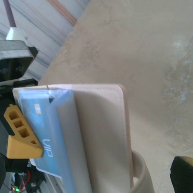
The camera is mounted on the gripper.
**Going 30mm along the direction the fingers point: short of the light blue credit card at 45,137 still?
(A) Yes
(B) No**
A

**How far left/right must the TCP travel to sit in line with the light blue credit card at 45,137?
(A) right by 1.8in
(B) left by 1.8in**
B

